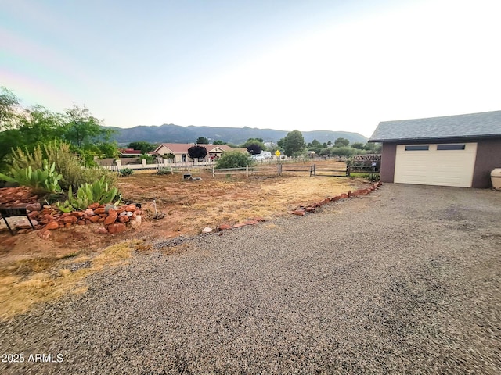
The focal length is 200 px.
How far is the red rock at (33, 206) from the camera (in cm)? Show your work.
Edges: (25, 207), (41, 206)
Physical span ~ 38.5 cm
Apparent span = sqrt((41 - 25)**2 + (207 - 206)**2) = 16 px
Distance from the camera = focal length * physical span / apparent span = 200 * 38.5 / 16 = 481.2 cm
